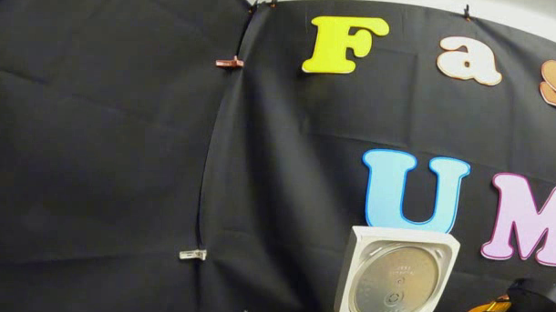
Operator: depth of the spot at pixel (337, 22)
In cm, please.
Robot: 99.7 cm
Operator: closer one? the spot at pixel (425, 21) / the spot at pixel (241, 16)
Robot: The spot at pixel (425, 21)
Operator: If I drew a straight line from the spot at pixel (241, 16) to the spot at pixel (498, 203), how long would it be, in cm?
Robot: 119.1 cm
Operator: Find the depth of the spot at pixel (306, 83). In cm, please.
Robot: 96.8 cm
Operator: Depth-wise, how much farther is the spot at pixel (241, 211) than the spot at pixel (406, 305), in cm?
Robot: 43.3 cm
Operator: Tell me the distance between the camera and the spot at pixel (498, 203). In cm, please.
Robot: 67.6 cm
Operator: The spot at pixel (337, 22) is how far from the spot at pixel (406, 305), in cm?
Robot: 106.8 cm
